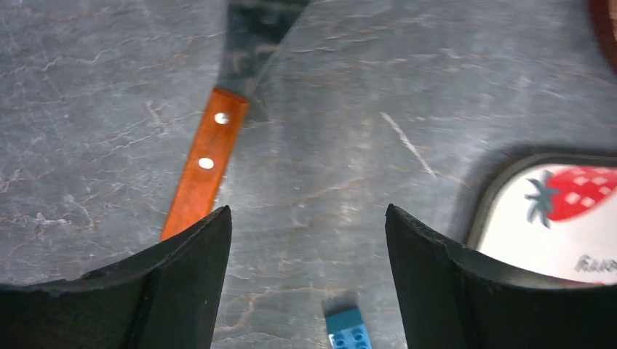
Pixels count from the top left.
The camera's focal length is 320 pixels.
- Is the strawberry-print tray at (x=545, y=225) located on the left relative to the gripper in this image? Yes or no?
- No.
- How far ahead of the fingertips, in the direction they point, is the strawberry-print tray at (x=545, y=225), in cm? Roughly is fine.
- About 5cm.
